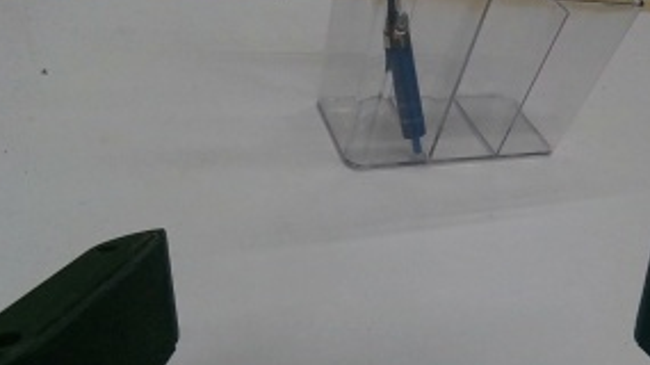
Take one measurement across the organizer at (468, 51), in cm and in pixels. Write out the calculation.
True size ≈ 13.3 cm
Opposite edges: (325, 69), (600, 69)
Apparent size = 600 − 325 = 275 px
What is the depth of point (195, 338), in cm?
16.5
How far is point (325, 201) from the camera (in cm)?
22.0
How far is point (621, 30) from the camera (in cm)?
22.3
